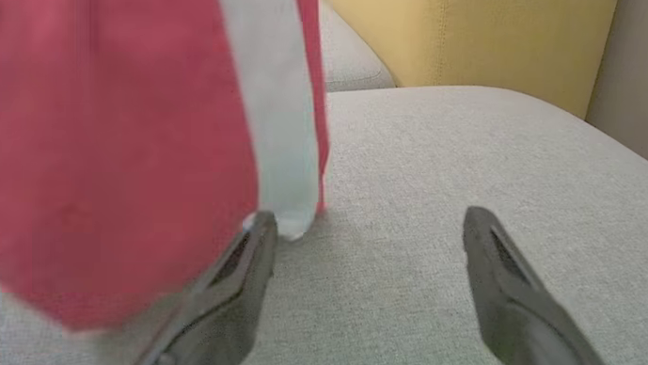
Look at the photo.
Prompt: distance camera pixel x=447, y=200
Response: The distance between the lens and pixel x=447, y=200 is 32.5 cm.

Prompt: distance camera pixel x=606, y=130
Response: The distance between the lens and pixel x=606, y=130 is 75.5 cm.

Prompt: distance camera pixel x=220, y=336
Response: The distance between the lens and pixel x=220, y=336 is 8.1 cm.

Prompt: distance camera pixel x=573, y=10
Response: The distance between the lens and pixel x=573, y=10 is 65.9 cm.

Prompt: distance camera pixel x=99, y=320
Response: The distance between the lens and pixel x=99, y=320 is 22.0 cm.

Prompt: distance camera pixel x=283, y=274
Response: The distance between the lens and pixel x=283, y=274 is 26.7 cm.

